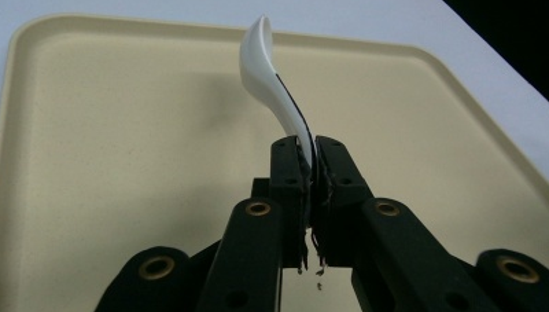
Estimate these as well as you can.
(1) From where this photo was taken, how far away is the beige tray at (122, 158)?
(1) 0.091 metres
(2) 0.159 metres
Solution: (2)
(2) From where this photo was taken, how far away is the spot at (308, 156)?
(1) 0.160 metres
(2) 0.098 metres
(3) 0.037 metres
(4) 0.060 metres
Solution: (2)
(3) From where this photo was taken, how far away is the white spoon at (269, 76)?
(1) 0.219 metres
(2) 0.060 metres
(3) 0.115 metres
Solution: (3)
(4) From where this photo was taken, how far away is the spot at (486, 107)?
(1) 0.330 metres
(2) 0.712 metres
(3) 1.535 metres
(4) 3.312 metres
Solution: (1)
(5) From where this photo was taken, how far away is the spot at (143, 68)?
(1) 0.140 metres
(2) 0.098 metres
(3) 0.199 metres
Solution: (3)
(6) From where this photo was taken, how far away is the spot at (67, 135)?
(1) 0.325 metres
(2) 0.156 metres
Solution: (2)
